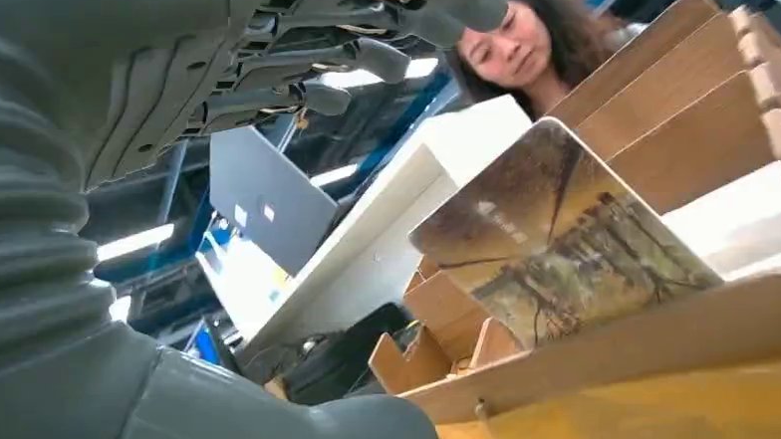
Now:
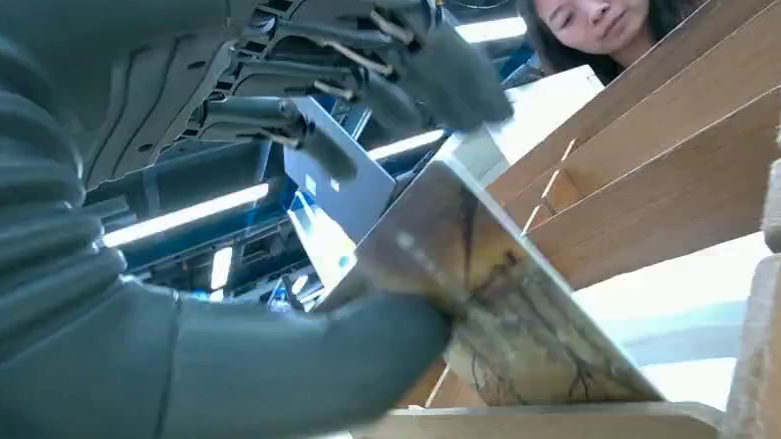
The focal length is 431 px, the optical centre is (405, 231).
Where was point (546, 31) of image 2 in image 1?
[466, 65]
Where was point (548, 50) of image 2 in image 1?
[468, 82]
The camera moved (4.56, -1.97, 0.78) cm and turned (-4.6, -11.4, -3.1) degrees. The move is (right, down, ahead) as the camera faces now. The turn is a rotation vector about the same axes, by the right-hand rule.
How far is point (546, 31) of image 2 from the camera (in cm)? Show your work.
Same point in image 1: (466, 65)
Lens distortion: small
With the camera's turn undone = (466, 65) rotated by (4.6, 11.4, 3.1) degrees = (572, 20)
Shift in x = 572 - 546 = 26 px
Pixels from centre = 572 - 405 = 167 px
Depth = (focal length · move right - pixels from centre · move ahead) / shift = (431 · 4.56 - 167 · 0.78) / 26 = (1965.36 - 130.26) / 26 = 1835.1 / 26 = 70.6 cm
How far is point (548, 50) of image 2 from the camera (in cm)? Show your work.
Same point in image 1: (468, 82)
Lens distortion: small
With the camera's turn undone = (468, 82) rotated by (4.6, 11.4, 3.1) degrees = (573, 39)
Shift in x = 573 - 548 = 25 px
Pixels from centre = 573 - 405 = 168 px
Depth = (focal length · move right - pixels from centre · move ahead) / shift = (431 · 4.56 - 168 · 0.78) / 25 = (1965.36 - 131.04) / 25 = 1834.32 / 25 = 73.4 cm
